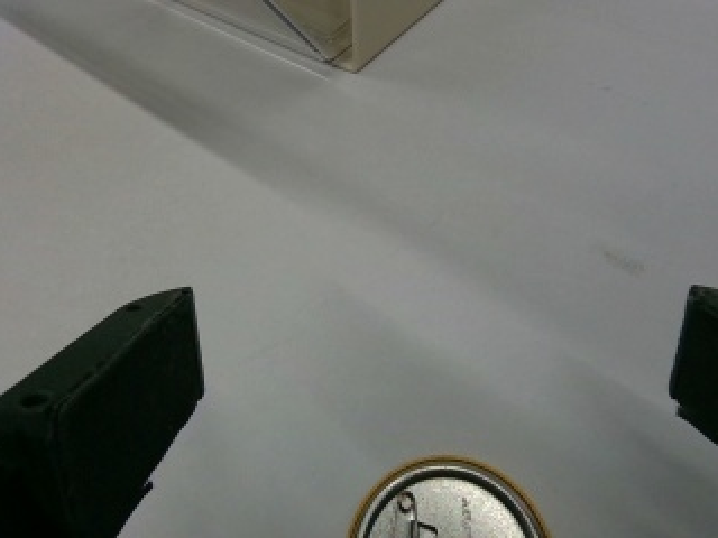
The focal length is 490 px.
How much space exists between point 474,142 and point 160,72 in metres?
0.152

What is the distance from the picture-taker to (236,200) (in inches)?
6.80

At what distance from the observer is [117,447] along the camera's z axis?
0.067m

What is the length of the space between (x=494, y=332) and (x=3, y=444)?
103 millimetres

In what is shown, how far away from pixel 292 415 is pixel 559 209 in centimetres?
9.7

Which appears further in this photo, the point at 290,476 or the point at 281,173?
the point at 281,173

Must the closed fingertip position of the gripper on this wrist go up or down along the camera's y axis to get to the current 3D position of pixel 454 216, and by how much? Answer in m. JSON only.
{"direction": "up", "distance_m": 0.023}

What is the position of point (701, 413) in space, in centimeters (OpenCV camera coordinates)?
(5.8, 2.5, 7.9)

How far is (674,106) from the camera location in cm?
15.7

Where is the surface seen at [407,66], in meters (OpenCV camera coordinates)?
(0.020, -0.082, 0.196)

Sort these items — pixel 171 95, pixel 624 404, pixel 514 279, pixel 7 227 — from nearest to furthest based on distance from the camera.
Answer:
pixel 624 404, pixel 514 279, pixel 7 227, pixel 171 95

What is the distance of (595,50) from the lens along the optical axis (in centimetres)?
18.0

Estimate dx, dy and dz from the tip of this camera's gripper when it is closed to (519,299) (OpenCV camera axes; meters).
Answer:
(0.028, 0.002, 0.019)

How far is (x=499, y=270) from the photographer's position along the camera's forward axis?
13.7 centimetres

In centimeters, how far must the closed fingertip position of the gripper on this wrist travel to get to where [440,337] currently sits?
2.2

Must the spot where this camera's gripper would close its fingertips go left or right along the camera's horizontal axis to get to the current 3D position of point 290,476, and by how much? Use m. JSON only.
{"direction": "left", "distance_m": 0.032}

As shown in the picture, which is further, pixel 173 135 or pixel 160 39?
pixel 160 39

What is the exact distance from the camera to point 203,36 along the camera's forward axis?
0.238m

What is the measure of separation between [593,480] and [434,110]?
0.131 meters

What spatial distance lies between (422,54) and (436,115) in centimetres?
3.8

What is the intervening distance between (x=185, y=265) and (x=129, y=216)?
0.119ft

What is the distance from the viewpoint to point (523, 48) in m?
0.188

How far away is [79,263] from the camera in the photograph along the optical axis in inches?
6.75

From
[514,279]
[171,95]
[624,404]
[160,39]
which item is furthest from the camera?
[160,39]

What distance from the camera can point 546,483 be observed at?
106 mm

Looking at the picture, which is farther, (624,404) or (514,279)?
(514,279)

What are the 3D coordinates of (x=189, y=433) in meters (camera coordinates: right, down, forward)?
(-0.044, 0.043, 0.129)
